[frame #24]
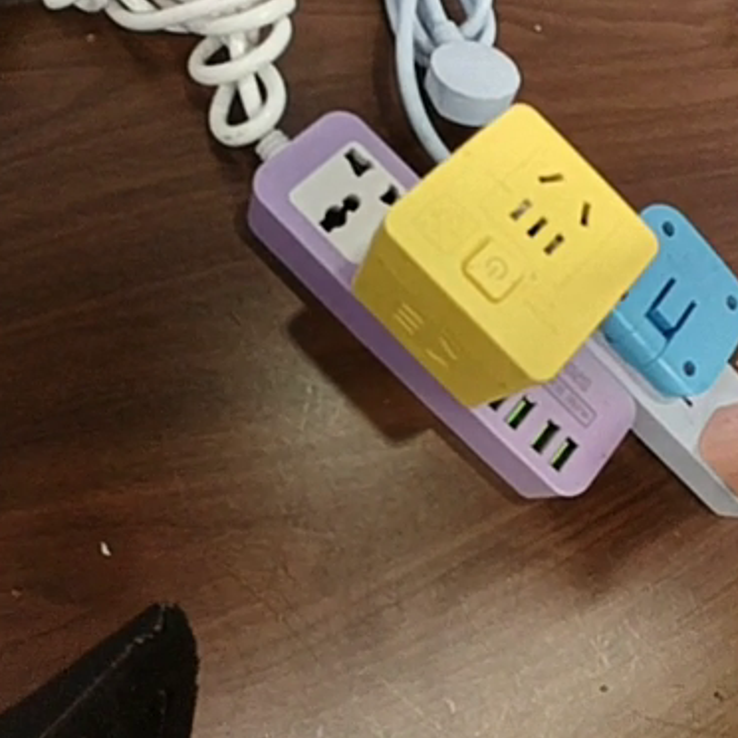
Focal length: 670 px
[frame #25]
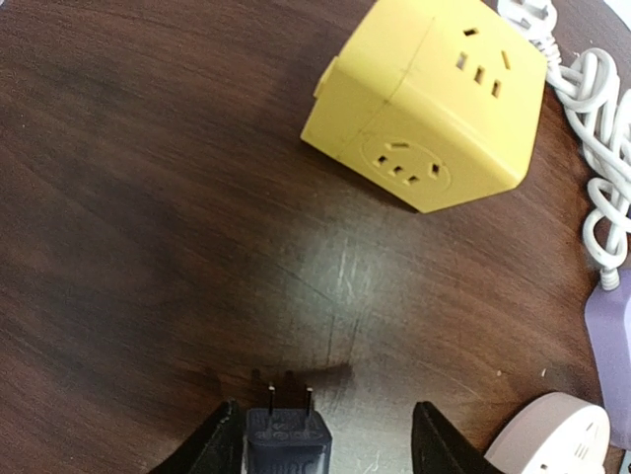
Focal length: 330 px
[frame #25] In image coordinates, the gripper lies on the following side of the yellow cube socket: left.
